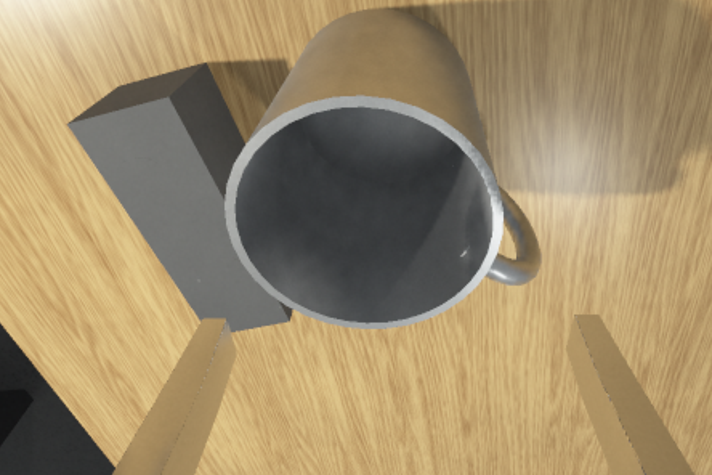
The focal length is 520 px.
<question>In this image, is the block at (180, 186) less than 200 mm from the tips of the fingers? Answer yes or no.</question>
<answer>Yes</answer>
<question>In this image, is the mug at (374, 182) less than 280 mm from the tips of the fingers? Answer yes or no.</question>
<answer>Yes</answer>
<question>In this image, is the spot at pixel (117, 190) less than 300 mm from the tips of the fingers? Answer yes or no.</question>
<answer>Yes</answer>
